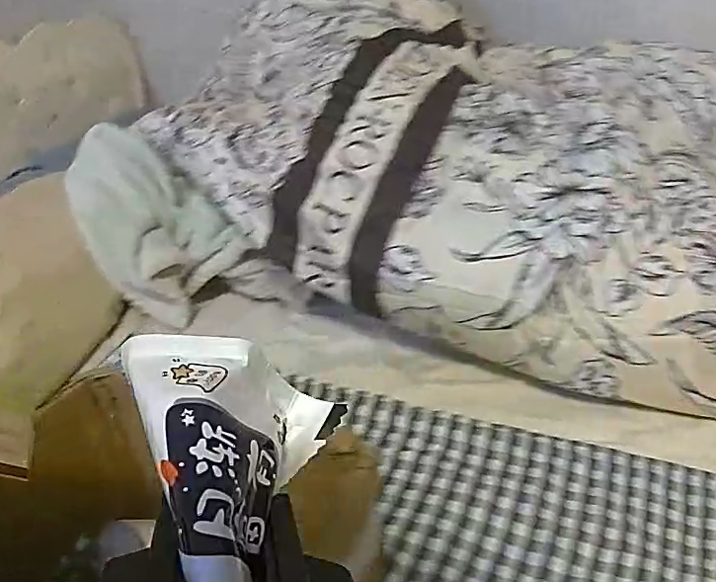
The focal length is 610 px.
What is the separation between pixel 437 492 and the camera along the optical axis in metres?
0.475

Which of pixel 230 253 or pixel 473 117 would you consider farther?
pixel 230 253

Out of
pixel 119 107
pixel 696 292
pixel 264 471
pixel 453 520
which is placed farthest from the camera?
pixel 119 107

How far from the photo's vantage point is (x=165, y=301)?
2.355 feet

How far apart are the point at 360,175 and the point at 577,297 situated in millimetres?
232

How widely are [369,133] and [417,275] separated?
0.481 feet

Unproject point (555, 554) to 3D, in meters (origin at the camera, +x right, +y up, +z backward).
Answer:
(0.157, -0.190, -0.413)

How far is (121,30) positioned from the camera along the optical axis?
5.130 feet

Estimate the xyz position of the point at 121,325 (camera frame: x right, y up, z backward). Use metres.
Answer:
(-0.293, -0.041, -0.721)

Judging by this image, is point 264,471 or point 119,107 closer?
point 264,471

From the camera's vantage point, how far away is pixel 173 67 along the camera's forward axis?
1.590 m

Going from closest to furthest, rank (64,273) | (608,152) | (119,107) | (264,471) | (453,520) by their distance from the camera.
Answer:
(264,471) < (453,520) < (608,152) < (64,273) < (119,107)

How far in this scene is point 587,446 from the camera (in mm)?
502

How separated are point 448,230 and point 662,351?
22.6 cm

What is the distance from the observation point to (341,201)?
587 millimetres

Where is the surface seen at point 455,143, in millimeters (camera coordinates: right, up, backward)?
(99, 143, -584)

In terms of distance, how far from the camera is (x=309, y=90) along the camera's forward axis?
2.129 ft

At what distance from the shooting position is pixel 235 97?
0.831 meters

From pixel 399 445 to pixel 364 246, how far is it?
0.613ft

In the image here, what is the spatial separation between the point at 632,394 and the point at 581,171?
212mm

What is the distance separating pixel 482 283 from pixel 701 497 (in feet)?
0.900

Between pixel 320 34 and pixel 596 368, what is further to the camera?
pixel 320 34

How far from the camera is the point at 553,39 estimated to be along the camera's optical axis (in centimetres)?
112.6
